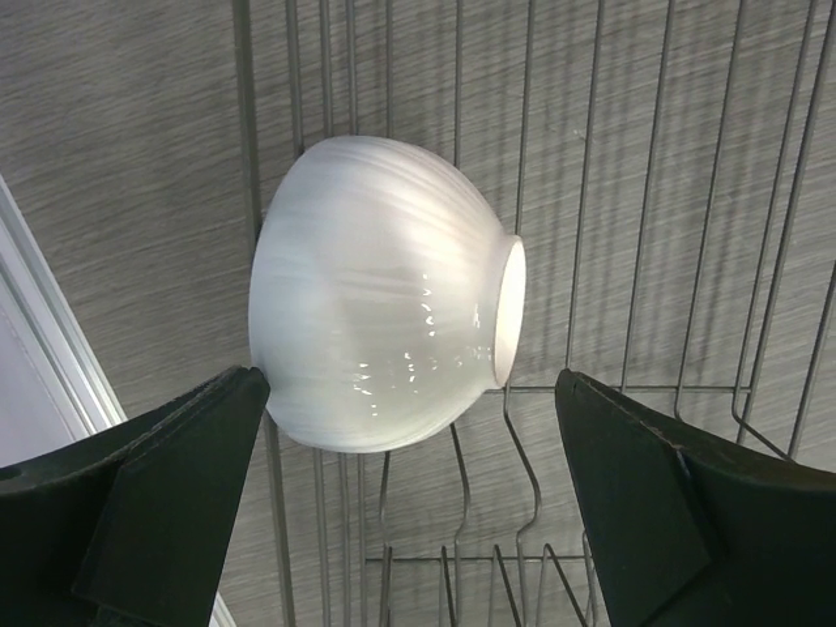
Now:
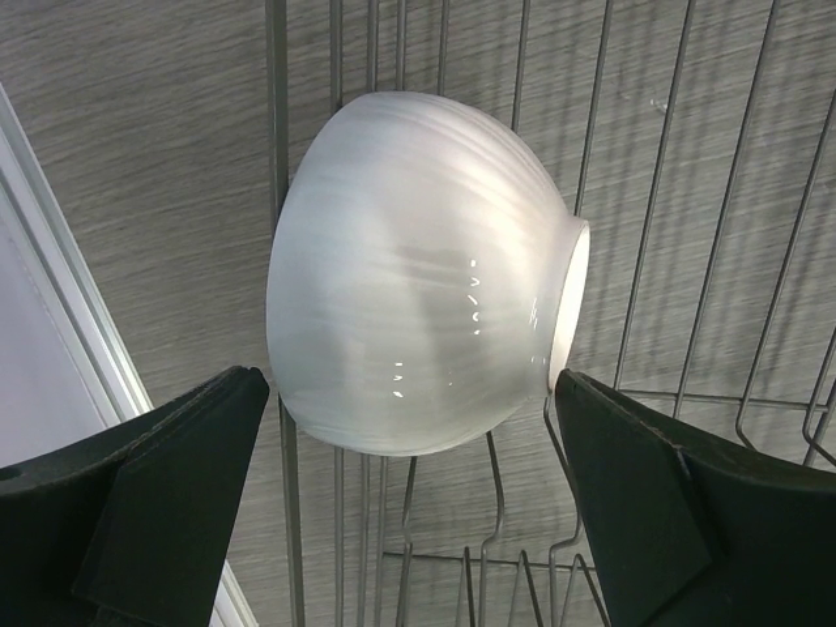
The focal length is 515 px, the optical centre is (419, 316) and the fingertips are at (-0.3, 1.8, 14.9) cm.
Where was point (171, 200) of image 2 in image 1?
[148, 239]
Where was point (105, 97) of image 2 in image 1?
[83, 148]
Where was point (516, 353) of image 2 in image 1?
[465, 351]
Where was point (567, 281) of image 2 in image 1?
[503, 288]
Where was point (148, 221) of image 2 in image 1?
[127, 260]
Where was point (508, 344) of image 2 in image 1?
[458, 344]
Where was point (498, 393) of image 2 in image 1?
[454, 387]
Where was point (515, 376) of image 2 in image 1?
[467, 372]
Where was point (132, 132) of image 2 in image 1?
[109, 179]
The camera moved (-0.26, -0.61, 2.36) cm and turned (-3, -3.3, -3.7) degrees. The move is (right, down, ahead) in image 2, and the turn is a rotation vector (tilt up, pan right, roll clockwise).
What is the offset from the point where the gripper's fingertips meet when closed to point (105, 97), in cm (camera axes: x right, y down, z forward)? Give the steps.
Match in image 1: (83, 148)
Lens distortion: small
Without the rotation = (83, 148) rotated by (3, 3.3, 3.7) degrees = (130, 104)
Disparity in x = 130 - 105 = 25 px
Pixels from centre = 130 - 419 = -289 px
Depth = (focal length * move right - pixels from centre * move ahead) / disparity = (515 * (-0.26) - (-289) * 2.36) / 25 = (-133.9 - (-682.04)) / 25 = 548.14 / 25 = 21.9 cm
Right of the camera: about -13.6 cm
Down from the camera: about -9.5 cm
From the fingertips = (right, down, depth) - fingertips = (-13.6, -9.5, 21.9) - (-0.3, 1.8, 14.9) = (-13.3, -11.3, 7.0) cm
Would the fingertips close on that exact spot? no
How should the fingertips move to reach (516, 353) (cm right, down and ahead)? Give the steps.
Match in image 1: (465, 351)
Lens distortion: small
Without the rotation = (465, 351) rotated by (3, 3.3, 3.7) degrees = (493, 328)
Disparity in y = 328 - 353 = -25 px
Pixels from centre = 328 - 316 = 12 px
Depth = (focal length * move down - pixels from centre * move ahead) / disparity = (515 * (-0.61) - 12 * 2.36) / (-25) = (-314.15 - 28.32) / (-25) = -342.47 / (-25) = 13.7 cm
Right of the camera = (x - centre x) * depth / focal length = (516 - 419) * 13.7 / 515 = 2.6 cm
Down from the camera = (y - centre y) * depth / focal length = (353 - 316) * 13.7 / 515 = 1.0 cm
From the fingertips = (right, down, depth) - fingertips = (2.6, 1.0, 13.7) - (-0.3, 1.8, 14.9) = (2.9, -0.8, -1.2) cm
Would the fingertips close on that exact spot? maybe
